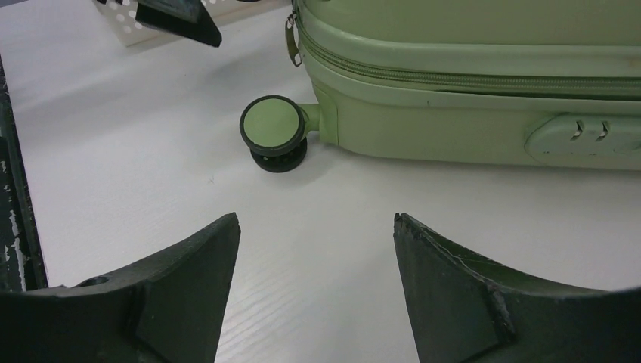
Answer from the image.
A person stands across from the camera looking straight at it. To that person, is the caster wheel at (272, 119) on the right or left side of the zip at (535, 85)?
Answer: right
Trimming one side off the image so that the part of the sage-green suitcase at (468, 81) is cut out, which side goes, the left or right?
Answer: right
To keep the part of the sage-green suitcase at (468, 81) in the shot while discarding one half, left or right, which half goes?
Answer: left
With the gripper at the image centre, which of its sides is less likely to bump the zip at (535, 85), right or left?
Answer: left
